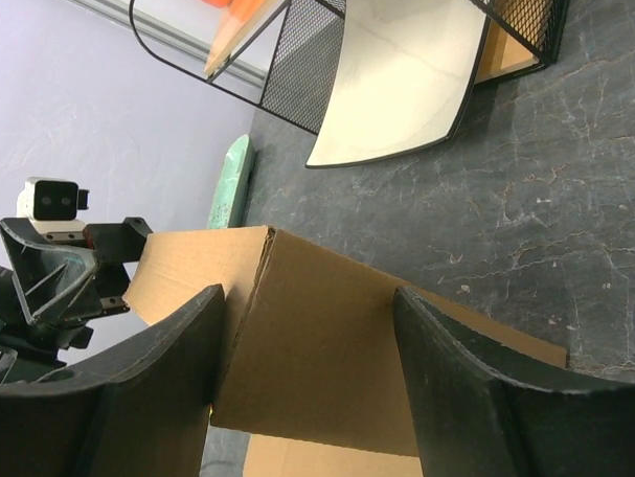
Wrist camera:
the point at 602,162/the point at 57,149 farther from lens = point at 57,149
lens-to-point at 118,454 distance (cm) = 6.6
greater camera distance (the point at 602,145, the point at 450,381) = point at 602,145
